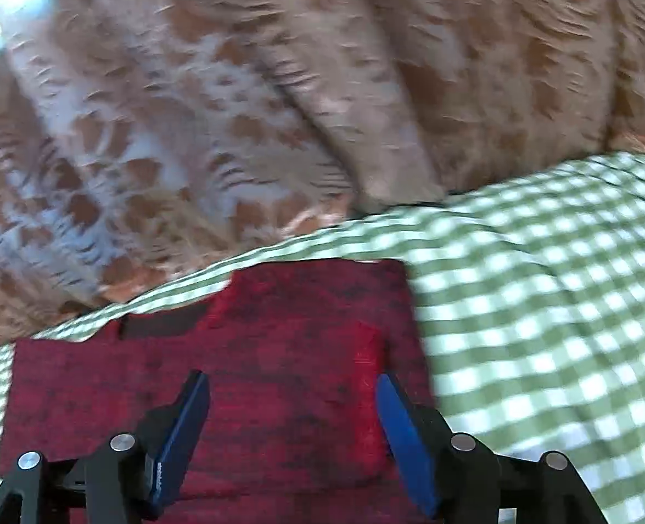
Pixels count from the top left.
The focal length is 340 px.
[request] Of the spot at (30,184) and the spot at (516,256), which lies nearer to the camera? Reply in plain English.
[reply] The spot at (516,256).
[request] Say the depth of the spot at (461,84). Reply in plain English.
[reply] I'd estimate 0.238 m.
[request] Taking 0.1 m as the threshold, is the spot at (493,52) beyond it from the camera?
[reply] yes
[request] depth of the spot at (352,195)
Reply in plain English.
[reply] 0.364 m, roughly.
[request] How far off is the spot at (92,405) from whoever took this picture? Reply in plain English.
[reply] About 0.198 m from the camera.
